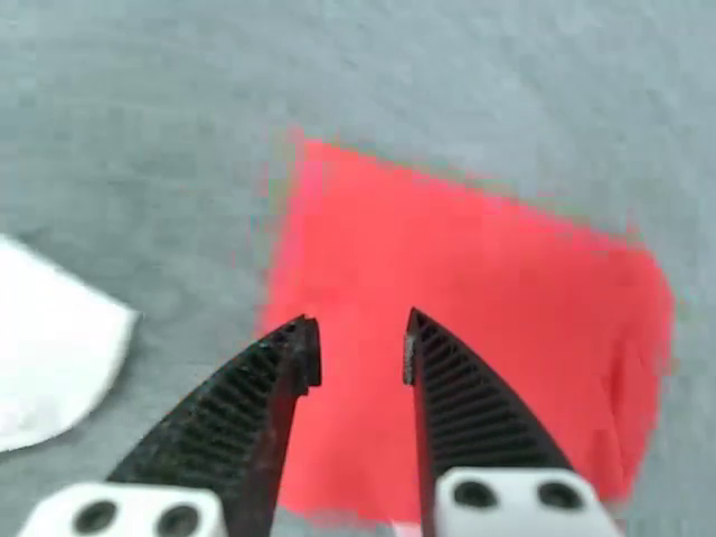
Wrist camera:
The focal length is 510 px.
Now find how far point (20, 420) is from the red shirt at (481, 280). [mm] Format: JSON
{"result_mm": 199}
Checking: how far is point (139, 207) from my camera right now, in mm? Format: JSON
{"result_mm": 212}
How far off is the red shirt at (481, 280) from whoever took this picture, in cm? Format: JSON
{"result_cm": 23.0}
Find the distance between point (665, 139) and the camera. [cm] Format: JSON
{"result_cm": 25.1}
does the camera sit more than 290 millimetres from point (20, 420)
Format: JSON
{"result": false}
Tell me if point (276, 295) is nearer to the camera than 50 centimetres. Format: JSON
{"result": true}
